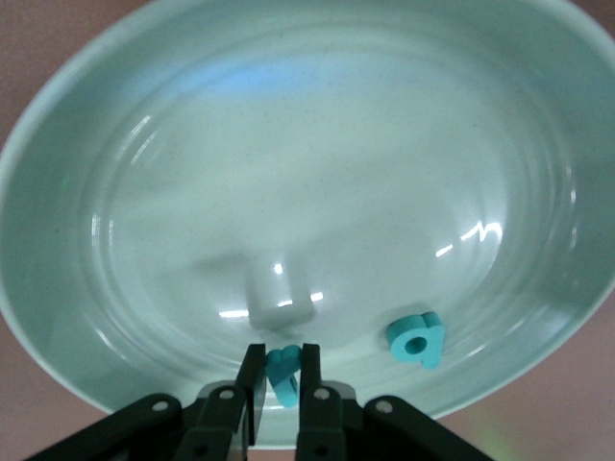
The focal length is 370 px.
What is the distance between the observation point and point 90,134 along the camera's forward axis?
0.089 meters

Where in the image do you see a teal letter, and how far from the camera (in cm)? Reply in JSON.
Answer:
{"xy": [282, 369], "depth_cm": 14.7}

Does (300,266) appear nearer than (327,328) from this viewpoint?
Yes

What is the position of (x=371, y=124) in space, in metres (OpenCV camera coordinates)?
(0.018, -0.031, 0.107)

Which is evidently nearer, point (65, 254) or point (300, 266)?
point (65, 254)

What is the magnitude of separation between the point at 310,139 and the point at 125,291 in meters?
0.085

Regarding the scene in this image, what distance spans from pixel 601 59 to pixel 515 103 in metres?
0.024

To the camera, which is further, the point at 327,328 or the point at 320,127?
the point at 327,328

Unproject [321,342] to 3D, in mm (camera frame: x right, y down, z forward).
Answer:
(5, 50, 169)

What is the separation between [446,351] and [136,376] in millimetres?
136

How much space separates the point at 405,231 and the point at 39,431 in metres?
0.219

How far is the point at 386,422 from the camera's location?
0.103 metres

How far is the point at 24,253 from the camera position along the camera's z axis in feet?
0.328

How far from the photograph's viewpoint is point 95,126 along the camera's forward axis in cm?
8.8

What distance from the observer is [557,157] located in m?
0.114

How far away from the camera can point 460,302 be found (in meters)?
0.160

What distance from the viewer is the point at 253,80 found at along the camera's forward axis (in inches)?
3.68

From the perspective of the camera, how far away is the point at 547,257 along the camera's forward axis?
0.139m
